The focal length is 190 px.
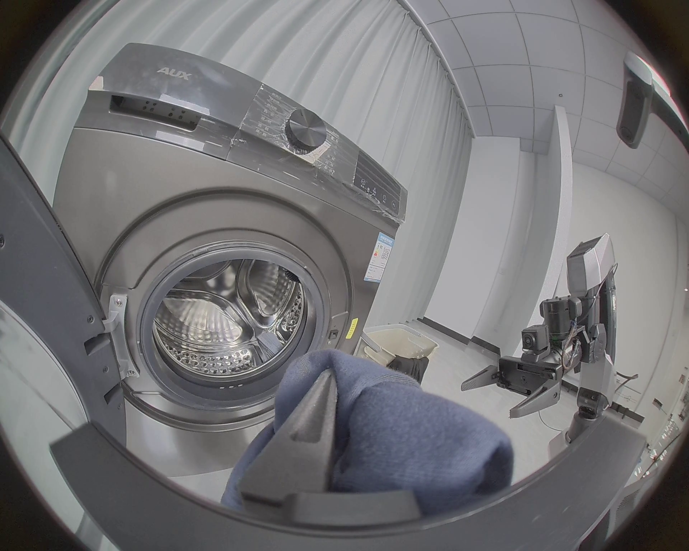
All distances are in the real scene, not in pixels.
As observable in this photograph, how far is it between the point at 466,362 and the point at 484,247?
4.683ft

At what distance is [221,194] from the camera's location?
19.0 cm

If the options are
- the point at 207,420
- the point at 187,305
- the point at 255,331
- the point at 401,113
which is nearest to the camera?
the point at 207,420

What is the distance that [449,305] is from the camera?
7.397ft

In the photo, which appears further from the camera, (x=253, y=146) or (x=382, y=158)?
(x=382, y=158)

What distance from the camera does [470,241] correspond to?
2125mm

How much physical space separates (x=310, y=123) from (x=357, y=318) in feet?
1.294

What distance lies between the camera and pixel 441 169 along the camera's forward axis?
5.264 ft

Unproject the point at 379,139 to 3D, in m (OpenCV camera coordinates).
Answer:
(0.221, -0.838, 0.983)

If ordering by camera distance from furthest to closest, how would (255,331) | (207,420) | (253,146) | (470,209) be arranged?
(470,209) > (255,331) > (207,420) > (253,146)

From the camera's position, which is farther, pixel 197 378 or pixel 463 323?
pixel 463 323

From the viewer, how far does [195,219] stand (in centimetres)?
18.4

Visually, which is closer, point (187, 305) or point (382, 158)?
point (187, 305)

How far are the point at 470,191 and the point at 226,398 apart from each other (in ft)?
9.913

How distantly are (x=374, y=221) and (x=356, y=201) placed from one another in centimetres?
6.9

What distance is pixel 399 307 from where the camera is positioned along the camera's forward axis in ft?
6.094

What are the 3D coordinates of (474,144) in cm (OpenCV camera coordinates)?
(192.9, -193.0, 204.3)

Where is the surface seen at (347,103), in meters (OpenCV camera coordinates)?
(0.019, -0.907, 0.769)

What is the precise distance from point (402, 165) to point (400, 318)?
4.916 ft

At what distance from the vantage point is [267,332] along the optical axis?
626 millimetres

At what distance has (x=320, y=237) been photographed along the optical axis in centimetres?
30.9

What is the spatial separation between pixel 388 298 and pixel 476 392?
105.4cm

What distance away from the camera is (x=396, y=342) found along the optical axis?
1007 mm
